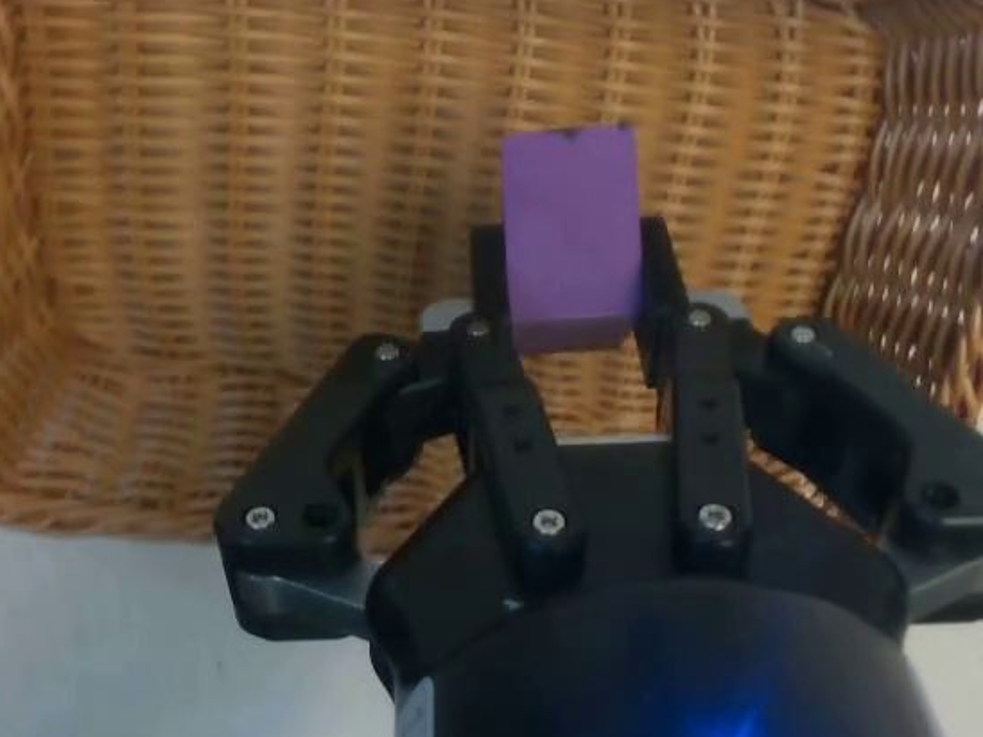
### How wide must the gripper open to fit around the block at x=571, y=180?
The block at x=571, y=180 is approximately 25 millimeters in width.

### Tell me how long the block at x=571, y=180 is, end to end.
The true length of the block at x=571, y=180, not its pixel size, is 41 millimeters.

